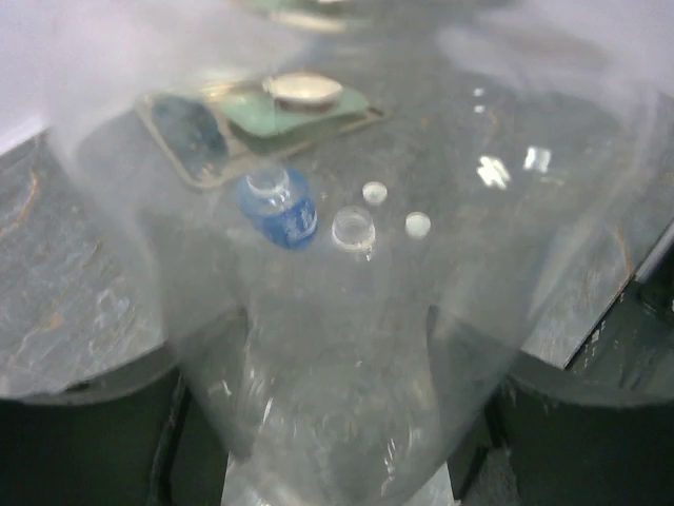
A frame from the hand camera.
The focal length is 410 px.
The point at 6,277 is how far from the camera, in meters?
0.483 meters.

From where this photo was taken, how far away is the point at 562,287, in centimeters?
48.6 centimeters.

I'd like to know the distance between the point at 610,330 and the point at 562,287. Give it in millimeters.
67 millimeters.

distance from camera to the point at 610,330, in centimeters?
46.2 centimeters.

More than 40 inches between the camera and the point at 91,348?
No.

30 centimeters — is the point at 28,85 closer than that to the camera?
No.

